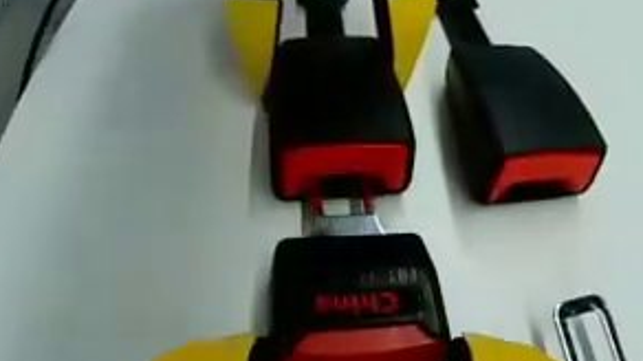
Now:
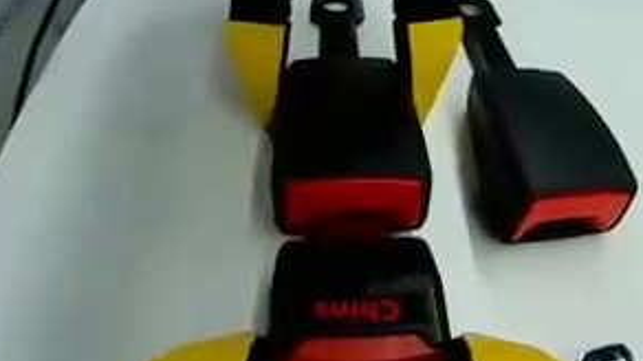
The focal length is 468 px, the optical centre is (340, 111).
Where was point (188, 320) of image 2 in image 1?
[188, 279]
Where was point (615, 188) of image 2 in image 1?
[585, 150]
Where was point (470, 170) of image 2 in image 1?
[448, 135]
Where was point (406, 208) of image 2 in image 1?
[392, 171]
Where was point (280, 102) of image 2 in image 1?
[274, 75]
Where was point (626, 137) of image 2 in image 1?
[595, 105]
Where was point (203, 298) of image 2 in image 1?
[202, 259]
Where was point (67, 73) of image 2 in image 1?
[66, 58]
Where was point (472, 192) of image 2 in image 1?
[451, 156]
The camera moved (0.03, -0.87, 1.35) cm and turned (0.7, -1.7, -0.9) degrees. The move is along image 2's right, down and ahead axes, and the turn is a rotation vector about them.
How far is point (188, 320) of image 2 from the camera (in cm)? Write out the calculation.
Same point in image 1: (188, 279)
Lens distortion: too large to triangulate
Depth by eye ≈ 13.7 cm
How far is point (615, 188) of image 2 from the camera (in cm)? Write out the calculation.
Same point in image 1: (585, 150)
Lens distortion: too large to triangulate
Depth by eye ≈ 13.9 cm
